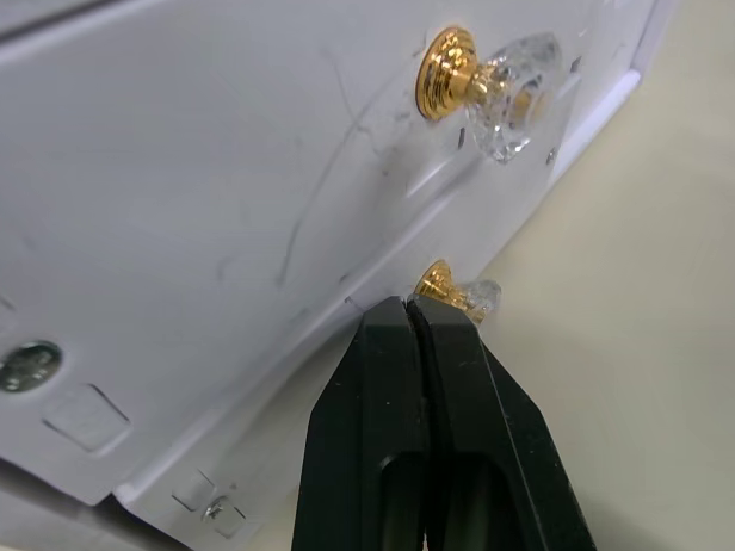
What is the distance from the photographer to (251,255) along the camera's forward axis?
6.0 centimetres

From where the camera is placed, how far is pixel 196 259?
0.181 ft

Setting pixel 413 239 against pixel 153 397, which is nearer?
pixel 153 397

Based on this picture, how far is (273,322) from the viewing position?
7.0cm

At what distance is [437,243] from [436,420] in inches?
1.82

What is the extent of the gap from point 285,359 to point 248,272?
0.021 m

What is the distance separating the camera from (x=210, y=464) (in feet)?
0.248

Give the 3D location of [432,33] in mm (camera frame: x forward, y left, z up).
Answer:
(67, -9, 35)

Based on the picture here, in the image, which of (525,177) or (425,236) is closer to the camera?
(425,236)

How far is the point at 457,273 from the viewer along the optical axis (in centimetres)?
12.1

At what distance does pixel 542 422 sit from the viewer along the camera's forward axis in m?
0.062

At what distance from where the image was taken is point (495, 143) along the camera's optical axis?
71 millimetres

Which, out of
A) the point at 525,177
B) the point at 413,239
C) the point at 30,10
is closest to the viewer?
the point at 30,10

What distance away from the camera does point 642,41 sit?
18.0 centimetres

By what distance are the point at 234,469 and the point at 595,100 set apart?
0.171 metres

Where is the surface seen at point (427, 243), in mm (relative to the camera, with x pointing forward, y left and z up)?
(97, -12, 7)

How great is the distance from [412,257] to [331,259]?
0.084ft

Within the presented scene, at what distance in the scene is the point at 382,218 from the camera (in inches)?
3.09

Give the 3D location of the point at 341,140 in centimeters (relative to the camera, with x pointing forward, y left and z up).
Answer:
(6.3, 0.3, 1.8)

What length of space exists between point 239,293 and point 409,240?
38 mm

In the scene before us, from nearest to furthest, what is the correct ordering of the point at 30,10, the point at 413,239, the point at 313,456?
1. the point at 30,10
2. the point at 313,456
3. the point at 413,239

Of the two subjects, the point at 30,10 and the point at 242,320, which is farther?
the point at 242,320
